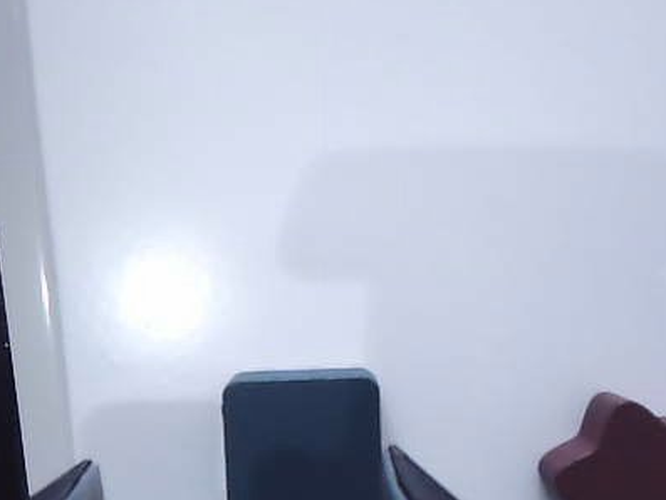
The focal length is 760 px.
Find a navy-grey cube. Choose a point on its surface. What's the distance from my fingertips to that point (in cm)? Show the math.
Where the fingertips would meet: at (239, 475), depth ≈ 13.7 cm
Navy-grey cube: at (299, 427), depth ≈ 15.3 cm
Ahead = object depth - fingertip depth = 15.3 - 13.7 = 1.6 cm
Right of the fingertips ≈ 1.1 cm
Down from the fingertips ≈ -0.7 cm
Distance = sqrt(ahead^2 + right^2 + down^2) = sqrt(1.6^2 + 1.1^2 + (-0.7)^2) = 2.1 cm
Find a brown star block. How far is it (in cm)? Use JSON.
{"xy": [634, 468], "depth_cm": 15.0}
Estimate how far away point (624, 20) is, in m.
0.153
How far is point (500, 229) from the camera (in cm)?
15.9
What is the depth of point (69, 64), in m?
0.169
